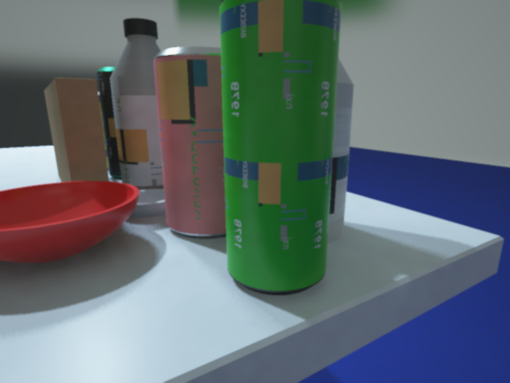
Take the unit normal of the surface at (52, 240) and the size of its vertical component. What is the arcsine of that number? 32 deg
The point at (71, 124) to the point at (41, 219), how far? 3.1 inches
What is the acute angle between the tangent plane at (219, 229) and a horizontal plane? 89 deg
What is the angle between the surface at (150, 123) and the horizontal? 90 deg
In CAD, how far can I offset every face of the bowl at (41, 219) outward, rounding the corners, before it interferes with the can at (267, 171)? 2.6 inches
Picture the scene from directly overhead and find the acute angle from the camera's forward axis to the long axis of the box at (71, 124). 35 deg
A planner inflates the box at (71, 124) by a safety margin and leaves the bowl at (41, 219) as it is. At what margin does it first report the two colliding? 0.7 inches
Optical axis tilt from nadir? 75 deg
